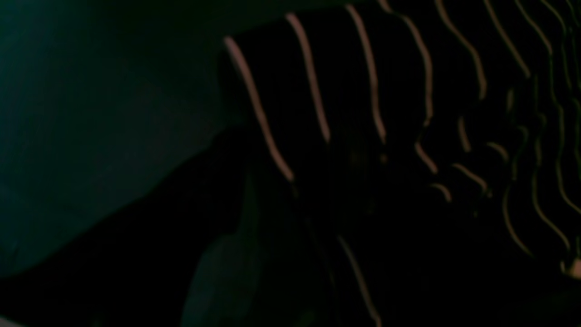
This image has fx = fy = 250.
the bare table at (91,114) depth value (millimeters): 91
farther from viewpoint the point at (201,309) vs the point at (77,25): point at (201,309)
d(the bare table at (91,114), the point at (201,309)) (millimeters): 101
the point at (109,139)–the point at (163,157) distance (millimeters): 20
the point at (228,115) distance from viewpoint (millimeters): 103
